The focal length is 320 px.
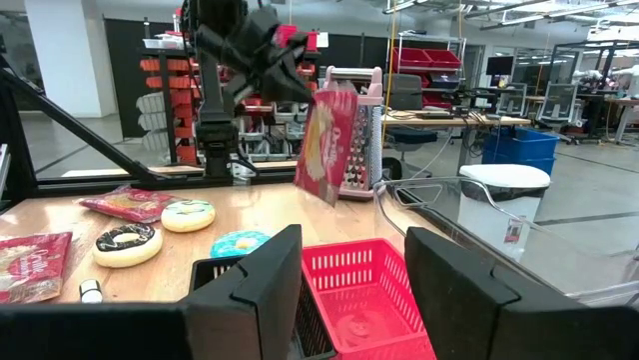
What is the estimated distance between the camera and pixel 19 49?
166.35 inches

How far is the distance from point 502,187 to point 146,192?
158.7 cm

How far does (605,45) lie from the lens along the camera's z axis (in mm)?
4689

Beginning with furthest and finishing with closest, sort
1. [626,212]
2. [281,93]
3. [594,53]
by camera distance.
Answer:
[594,53] > [626,212] > [281,93]

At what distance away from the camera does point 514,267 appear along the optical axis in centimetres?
40.9

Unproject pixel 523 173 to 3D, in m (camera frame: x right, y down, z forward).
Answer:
(1.110, -0.046, 1.749)

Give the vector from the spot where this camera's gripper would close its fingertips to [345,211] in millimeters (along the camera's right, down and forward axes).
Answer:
(38, 37, 503)

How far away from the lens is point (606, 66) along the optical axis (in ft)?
15.396

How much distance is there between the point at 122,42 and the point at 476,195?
427.0 cm

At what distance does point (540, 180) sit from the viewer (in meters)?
1.663

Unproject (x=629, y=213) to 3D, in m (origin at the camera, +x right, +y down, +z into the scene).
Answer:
(2.664, 0.272, 2.754)

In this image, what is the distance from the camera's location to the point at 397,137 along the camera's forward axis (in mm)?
3202

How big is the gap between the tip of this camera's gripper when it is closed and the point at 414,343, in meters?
0.194

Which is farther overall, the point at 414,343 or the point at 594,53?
the point at 594,53

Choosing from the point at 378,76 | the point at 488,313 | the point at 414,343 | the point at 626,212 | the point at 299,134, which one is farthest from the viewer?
the point at 626,212

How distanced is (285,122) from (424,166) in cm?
176.1

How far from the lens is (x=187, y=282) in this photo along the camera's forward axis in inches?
15.52

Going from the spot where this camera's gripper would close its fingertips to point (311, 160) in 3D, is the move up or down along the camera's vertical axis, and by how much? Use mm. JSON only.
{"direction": "up", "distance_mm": 49}

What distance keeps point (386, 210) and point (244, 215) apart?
0.268 m

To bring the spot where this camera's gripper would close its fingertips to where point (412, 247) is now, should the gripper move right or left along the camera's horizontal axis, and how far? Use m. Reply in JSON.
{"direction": "right", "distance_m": 0.018}

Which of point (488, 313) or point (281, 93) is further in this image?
point (281, 93)

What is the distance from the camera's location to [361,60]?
185.08 inches

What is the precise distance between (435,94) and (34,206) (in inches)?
154.53

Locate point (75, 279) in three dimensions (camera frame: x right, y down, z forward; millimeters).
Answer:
(-300, 120, 392)

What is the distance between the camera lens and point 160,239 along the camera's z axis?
17.77 inches

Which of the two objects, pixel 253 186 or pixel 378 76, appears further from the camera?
pixel 253 186

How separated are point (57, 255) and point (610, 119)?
21.427 feet
